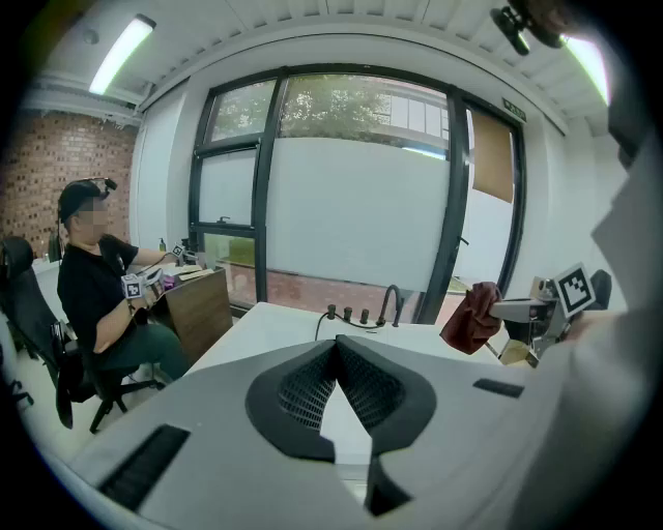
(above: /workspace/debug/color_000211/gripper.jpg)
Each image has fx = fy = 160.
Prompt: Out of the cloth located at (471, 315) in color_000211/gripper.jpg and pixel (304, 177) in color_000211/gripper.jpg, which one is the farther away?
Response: pixel (304, 177) in color_000211/gripper.jpg

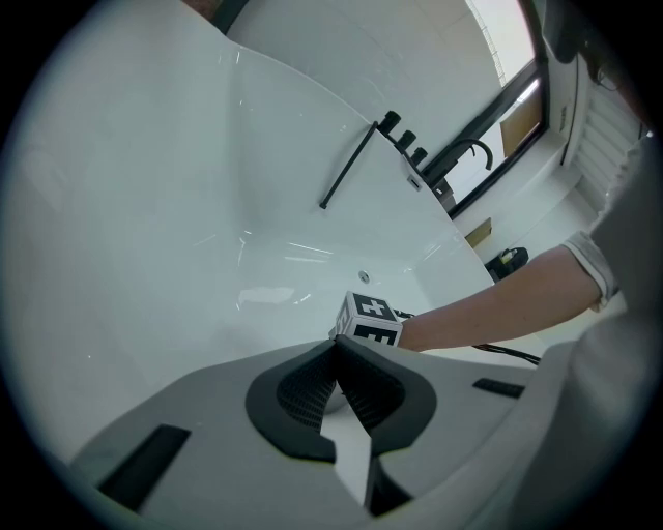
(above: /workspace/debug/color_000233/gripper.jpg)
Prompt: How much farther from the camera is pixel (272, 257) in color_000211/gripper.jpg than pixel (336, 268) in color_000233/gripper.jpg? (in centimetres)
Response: 71.1

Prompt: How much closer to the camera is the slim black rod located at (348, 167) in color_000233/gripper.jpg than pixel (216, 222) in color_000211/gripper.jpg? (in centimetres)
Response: 85.7

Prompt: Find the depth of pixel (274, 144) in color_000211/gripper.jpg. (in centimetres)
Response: 104.6

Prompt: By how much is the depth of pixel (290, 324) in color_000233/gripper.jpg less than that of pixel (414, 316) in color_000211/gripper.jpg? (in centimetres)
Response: 95.6

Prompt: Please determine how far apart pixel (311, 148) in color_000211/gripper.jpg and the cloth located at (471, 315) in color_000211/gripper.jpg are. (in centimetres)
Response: 135.1

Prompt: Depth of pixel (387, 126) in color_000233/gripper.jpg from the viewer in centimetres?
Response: 35.0

